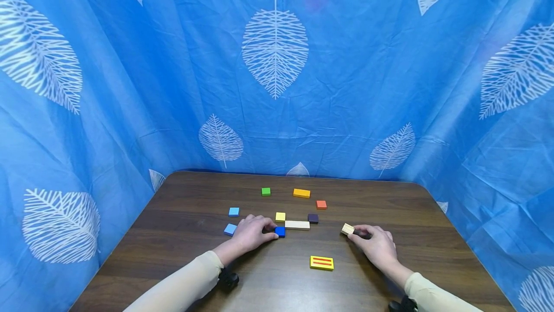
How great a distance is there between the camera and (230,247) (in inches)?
18.33

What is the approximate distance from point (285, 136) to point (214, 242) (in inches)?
16.66

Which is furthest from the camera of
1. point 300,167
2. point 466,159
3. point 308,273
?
point 300,167

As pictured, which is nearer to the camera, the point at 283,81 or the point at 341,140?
the point at 283,81

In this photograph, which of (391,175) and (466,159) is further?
(391,175)

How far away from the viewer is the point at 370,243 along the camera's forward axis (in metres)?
0.51

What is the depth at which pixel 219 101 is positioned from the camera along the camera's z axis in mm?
611

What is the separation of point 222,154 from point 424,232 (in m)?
0.71

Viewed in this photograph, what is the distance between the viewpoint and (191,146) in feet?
2.56

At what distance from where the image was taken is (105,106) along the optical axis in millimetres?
527

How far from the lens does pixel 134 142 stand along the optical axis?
0.65m

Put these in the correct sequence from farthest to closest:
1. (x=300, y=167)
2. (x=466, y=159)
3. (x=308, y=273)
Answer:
1. (x=300, y=167)
2. (x=466, y=159)
3. (x=308, y=273)

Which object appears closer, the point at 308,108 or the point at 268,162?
the point at 308,108

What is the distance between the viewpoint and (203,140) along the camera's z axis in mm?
730

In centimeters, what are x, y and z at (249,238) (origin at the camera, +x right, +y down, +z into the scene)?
(-6.3, 22.7, 50.2)

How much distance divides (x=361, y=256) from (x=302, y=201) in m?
0.24

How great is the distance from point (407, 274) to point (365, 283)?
123 mm

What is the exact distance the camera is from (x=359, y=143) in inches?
27.33

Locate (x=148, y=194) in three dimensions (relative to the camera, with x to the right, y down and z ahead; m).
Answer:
(-0.433, 0.146, 0.694)

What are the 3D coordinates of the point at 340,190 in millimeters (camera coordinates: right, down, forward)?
(239, 138, 744)

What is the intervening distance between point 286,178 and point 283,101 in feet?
1.09

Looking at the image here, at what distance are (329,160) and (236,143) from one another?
361 mm

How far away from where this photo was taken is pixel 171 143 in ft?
2.52
